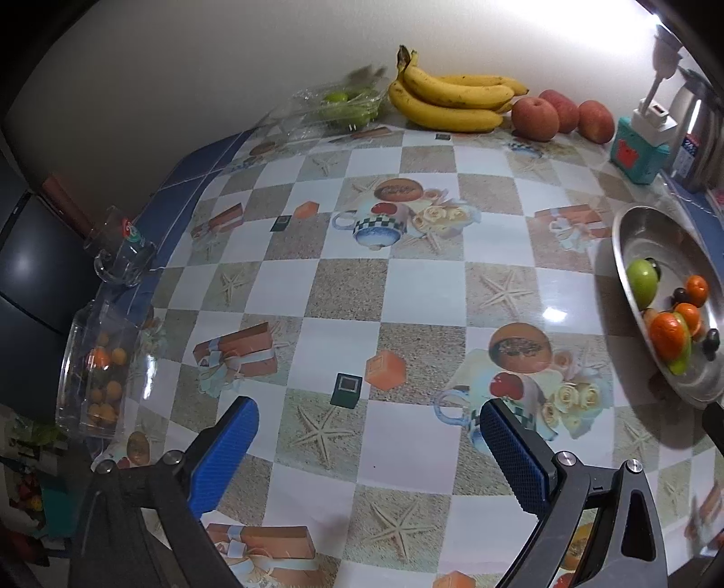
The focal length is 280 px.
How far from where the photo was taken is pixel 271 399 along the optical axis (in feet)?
0.676

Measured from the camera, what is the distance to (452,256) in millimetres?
230

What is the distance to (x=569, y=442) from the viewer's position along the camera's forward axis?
0.481ft

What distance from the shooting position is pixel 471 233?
235mm

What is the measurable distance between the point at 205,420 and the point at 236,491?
70mm

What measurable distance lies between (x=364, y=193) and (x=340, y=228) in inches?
2.15

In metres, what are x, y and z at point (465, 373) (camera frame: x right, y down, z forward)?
(0.070, 0.039, 0.186)

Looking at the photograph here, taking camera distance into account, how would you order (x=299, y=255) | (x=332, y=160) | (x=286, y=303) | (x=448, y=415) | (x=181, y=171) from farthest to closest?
(x=181, y=171), (x=332, y=160), (x=299, y=255), (x=286, y=303), (x=448, y=415)

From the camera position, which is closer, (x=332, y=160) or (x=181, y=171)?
(x=332, y=160)

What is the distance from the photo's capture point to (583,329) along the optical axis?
0.178m

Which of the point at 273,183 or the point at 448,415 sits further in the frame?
the point at 273,183

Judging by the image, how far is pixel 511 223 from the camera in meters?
0.231

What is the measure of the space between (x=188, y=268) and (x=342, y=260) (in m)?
0.213

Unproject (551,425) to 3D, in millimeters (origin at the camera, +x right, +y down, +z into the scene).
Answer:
(132, 76, 156)

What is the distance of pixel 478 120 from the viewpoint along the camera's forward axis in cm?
28.5

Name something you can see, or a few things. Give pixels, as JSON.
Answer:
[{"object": "tray", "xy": [643, 235]}, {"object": "clear box", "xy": [97, 367]}]

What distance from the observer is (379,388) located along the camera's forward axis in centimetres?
19.4

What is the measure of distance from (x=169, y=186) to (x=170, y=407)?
0.508m
